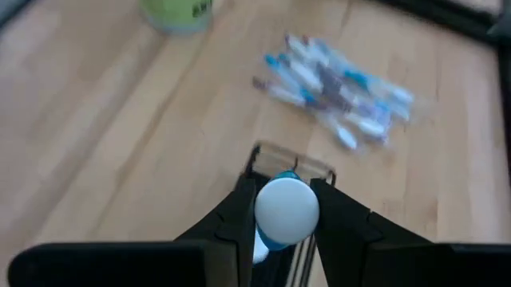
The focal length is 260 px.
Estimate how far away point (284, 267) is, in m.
0.273
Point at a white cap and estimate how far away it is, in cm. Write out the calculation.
Position in the image: (286, 210)
Endpoints: (287, 178), (287, 243)
Size in the image = 243 − 178 = 65 px
Physical size ≈ 2.2 cm
Depth = focal length × physical size / size in the image = 260 × 2.2 / 65 = 8.8 cm
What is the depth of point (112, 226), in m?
0.268
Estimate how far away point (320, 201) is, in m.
0.086
